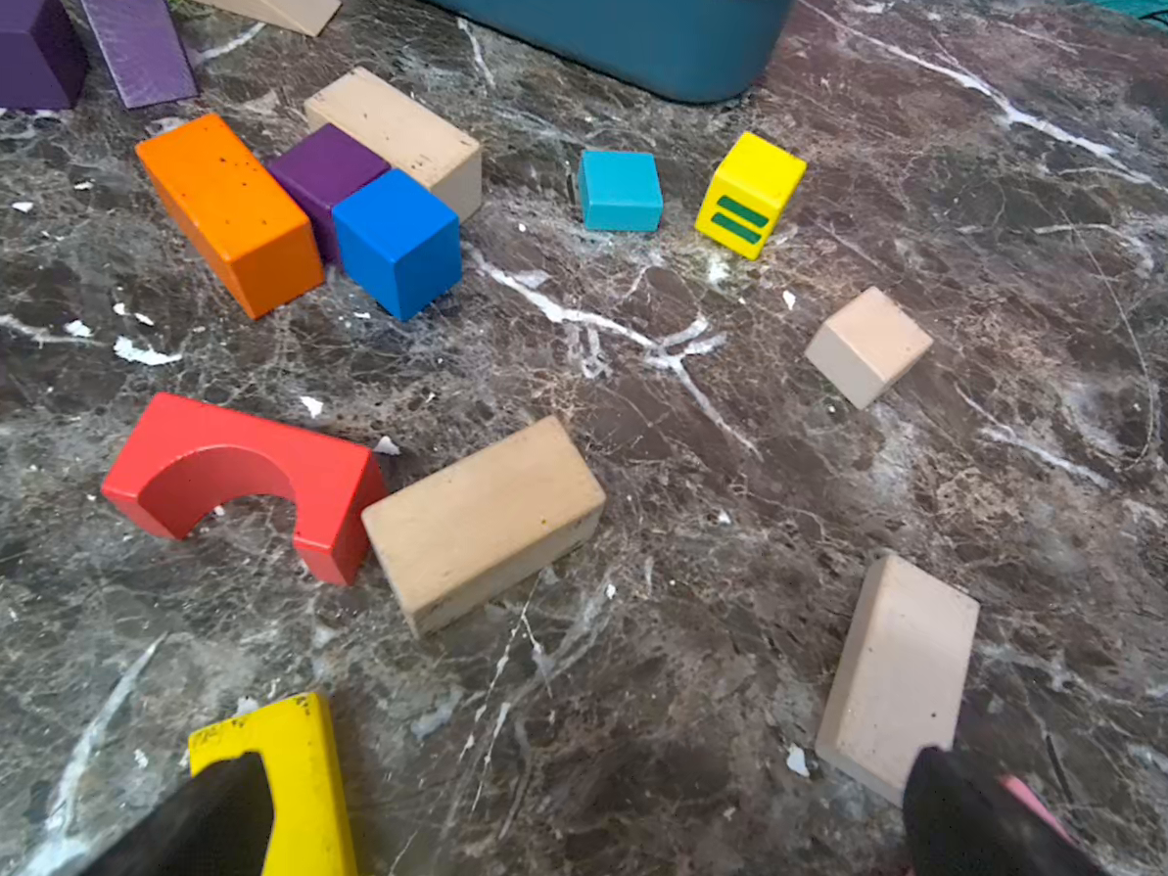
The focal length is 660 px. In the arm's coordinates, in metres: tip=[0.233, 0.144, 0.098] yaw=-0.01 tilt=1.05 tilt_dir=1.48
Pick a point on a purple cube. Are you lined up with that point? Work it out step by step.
Purple cube: at (8, 28)
Going straight down, the gripper lands at: (532, 831)
Error right in the picture: about -0.202 m
Error up in the picture: about 0.228 m
Picture right, in the arm's axes = (cos(yaw), sin(yaw)) = (cos(-0.01), sin(-0.01)) = (1.000, -0.010)
Picture up, in the arm's axes = (-sin(yaw), cos(yaw)) = (0.010, 1.000)
Move = error right * picture right + error up * picture up = -0.202 * (1.000, -0.010) + 0.228 * (0.010, 1.000) = (-0.200, 0.230) m
New position = tip + move = (0.233, 0.144) + (-0.200, 0.230) = (0.033, 0.374) m
Distance to move = sqrt((-0.200)^2 + 0.230^2) = 0.305 m
Lined up (within 0.02 m)? 0.305 >= 0.02, so no
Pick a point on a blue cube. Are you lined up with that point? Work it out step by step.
Blue cube: at (399, 233)
Going straight down, the gripper lands at: (532, 831)
Error right in the picture: about -0.054 m
Error up in the picture: about 0.155 m
Picture right, in the arm's axes = (cos(yaw), sin(yaw)) = (cos(-0.01), sin(-0.01)) = (1.000, -0.010)
Picture up, in the arm's axes = (-sin(yaw), cos(yaw)) = (0.010, 1.000)
Move = error right * picture right + error up * picture up = -0.054 * (1.000, -0.010) + 0.155 * (0.010, 1.000) = (-0.052, 0.156) m
New position = tip + move = (0.233, 0.144) + (-0.052, 0.156) = (0.181, 0.300) m
Distance to move = sqrt((-0.052)^2 + 0.156^2) = 0.164 m
Lined up (within 0.02 m)? 0.164 >= 0.02, so no
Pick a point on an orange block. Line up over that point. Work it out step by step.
Orange block: at (236, 212)
Going straight down, the gripper lands at: (532, 831)
Error right in the picture: about -0.106 m
Error up in the picture: about 0.158 m
Picture right, in the arm's axes = (cos(yaw), sin(yaw)) = (cos(-0.01), sin(-0.01)) = (1.000, -0.010)
Picture up, in the arm's axes = (-sin(yaw), cos(yaw)) = (0.010, 1.000)
Move = error right * picture right + error up * picture up = -0.106 * (1.000, -0.010) + 0.158 * (0.010, 1.000) = (-0.104, 0.159) m
New position = tip + move = (0.233, 0.144) + (-0.104, 0.159) = (0.129, 0.303) m
Distance to move = sqrt((-0.104)^2 + 0.159^2) = 0.190 m
Lined up to begin with (within 0.02 m)? 0.190 >= 0.02, so no
